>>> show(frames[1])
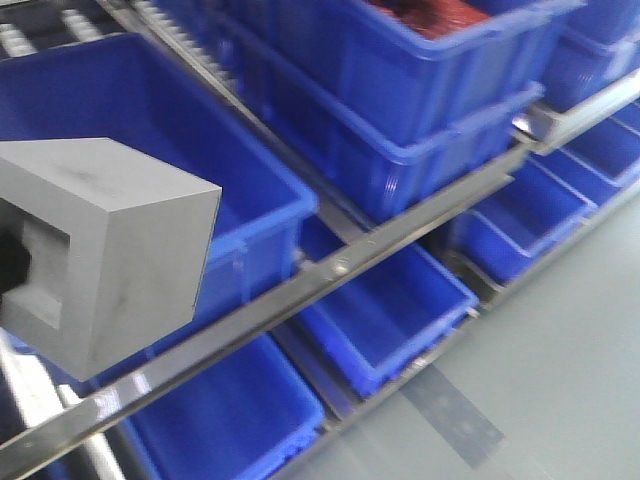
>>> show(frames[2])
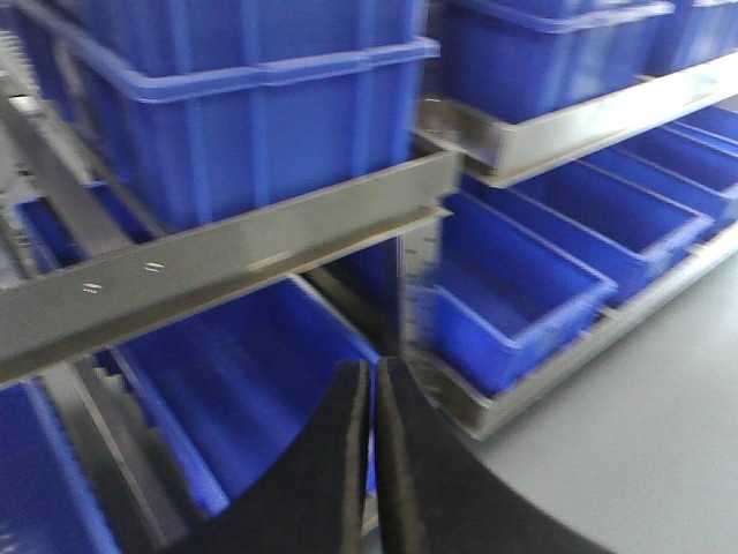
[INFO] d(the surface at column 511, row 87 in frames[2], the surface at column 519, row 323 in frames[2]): 62.9cm
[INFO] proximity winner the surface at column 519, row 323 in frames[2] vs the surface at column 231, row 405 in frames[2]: the surface at column 231, row 405 in frames[2]
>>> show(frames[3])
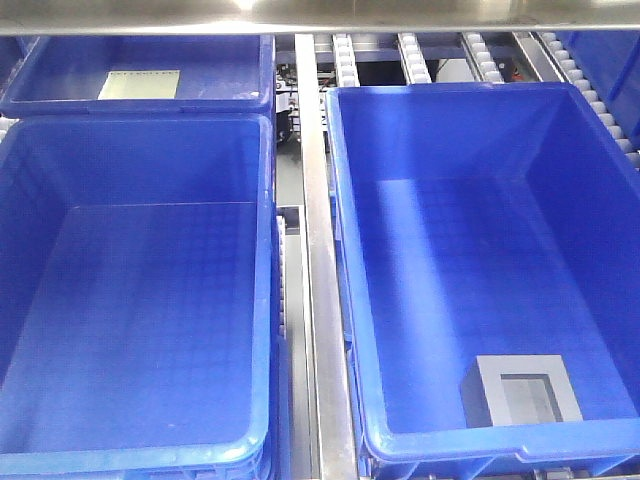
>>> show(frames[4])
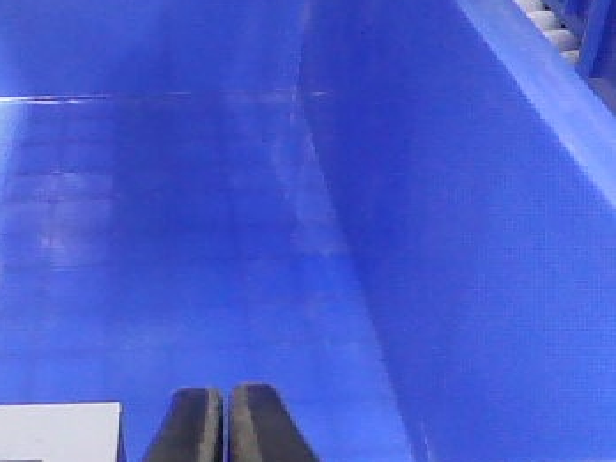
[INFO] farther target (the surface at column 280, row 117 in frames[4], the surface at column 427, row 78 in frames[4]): the surface at column 280, row 117 in frames[4]
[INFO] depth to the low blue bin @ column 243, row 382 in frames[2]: 114.8cm
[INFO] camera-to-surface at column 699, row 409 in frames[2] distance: 145.0cm
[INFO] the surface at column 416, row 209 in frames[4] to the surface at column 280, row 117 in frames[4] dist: 23.0cm
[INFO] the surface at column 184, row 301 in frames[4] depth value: 41.1cm
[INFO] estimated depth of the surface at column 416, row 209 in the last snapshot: 34.0cm
